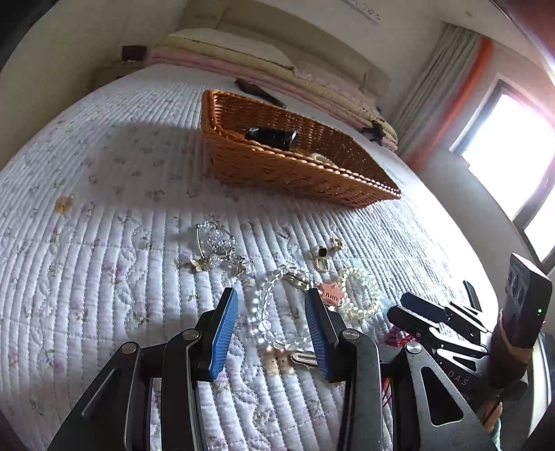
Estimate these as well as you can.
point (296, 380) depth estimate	4.6 in
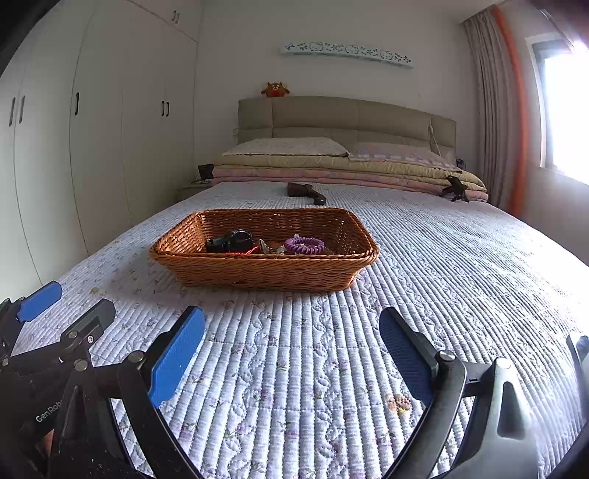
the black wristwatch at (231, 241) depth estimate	11.8 in
